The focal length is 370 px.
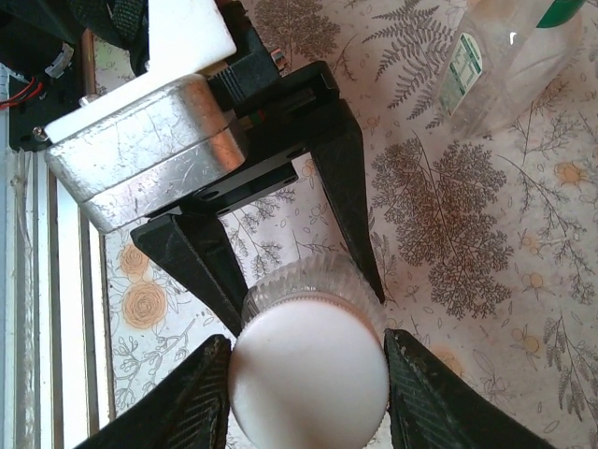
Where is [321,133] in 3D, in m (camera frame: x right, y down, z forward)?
(0.008, -0.036, 0.140)

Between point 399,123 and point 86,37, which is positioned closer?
point 399,123

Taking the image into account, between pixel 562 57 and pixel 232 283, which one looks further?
pixel 562 57

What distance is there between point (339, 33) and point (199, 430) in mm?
354

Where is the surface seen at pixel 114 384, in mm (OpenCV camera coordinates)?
(-150, 127, 291)

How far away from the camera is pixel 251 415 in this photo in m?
0.089

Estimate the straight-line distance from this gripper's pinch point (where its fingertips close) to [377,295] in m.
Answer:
0.069

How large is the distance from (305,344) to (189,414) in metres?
0.032

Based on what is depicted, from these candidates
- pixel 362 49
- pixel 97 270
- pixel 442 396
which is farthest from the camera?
pixel 362 49

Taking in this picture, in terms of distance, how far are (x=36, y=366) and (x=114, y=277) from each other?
3.66 inches

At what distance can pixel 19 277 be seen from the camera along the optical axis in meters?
0.317

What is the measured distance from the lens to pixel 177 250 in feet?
0.479

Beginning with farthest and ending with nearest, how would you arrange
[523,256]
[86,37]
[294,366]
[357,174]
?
[86,37], [523,256], [357,174], [294,366]

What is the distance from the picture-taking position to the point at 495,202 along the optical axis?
290 millimetres

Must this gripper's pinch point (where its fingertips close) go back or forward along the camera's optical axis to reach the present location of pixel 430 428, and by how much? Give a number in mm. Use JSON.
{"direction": "back", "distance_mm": 30}

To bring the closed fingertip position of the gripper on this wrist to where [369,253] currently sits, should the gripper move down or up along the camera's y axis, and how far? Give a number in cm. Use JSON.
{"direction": "up", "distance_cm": 2.2}

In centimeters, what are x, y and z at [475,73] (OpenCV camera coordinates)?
(11.4, -10.0, 23.4)

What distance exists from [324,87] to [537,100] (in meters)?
0.258

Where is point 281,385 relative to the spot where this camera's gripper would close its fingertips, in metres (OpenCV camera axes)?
(-0.007, 0.007, -0.007)

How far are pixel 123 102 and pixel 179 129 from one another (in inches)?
0.64

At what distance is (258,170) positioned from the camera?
0.491ft

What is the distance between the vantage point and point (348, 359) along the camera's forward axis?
3.46 inches

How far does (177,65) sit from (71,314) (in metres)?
0.299

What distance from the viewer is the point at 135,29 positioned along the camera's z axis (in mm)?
154

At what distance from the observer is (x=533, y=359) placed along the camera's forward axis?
262 mm

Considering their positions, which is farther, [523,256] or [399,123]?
[399,123]

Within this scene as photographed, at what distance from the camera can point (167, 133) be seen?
0.080m
